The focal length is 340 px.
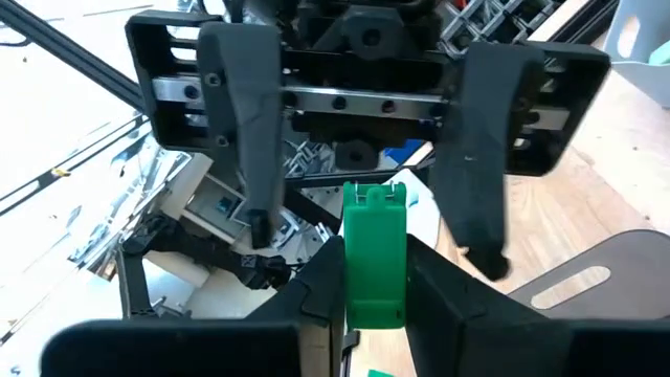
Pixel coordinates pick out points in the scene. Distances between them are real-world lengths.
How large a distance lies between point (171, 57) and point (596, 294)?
0.995 feet

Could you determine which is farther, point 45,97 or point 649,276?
point 45,97

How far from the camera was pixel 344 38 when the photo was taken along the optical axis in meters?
0.132

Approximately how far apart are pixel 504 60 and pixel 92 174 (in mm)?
4176

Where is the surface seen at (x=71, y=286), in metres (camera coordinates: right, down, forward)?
(-2.714, 0.980, 3.449)

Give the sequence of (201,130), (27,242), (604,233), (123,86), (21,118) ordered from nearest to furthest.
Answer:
(201,130)
(604,233)
(123,86)
(21,118)
(27,242)

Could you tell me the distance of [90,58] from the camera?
59.0 cm

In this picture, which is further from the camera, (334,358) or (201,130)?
(201,130)

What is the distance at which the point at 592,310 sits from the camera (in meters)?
0.249

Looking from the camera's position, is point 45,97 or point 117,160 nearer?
point 45,97

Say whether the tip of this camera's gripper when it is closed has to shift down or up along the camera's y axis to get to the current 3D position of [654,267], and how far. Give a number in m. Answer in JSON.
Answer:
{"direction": "down", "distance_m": 0.030}

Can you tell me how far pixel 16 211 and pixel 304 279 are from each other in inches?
151.91

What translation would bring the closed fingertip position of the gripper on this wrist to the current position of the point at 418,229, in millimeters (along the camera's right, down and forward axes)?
(114, 40, 404)

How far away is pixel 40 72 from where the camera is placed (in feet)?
8.734

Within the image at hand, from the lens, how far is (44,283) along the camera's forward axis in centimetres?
323.7

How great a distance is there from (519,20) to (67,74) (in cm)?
347.7

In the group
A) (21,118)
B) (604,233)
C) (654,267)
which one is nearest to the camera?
(654,267)

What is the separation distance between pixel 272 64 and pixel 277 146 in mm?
34

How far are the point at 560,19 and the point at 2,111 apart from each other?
348.1 cm

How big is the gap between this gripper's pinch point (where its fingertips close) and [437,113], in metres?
0.067

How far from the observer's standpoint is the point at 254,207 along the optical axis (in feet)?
0.271

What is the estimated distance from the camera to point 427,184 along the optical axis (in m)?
0.644

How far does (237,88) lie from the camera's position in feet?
0.361

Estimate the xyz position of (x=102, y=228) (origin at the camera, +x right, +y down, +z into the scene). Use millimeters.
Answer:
(-2556, 415, 3675)

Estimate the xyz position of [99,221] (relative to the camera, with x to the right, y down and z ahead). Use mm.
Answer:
(-2572, 334, 3665)

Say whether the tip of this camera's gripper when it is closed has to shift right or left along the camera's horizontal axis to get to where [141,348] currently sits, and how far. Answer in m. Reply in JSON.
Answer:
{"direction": "left", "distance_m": 0.031}

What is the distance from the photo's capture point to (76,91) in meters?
3.037
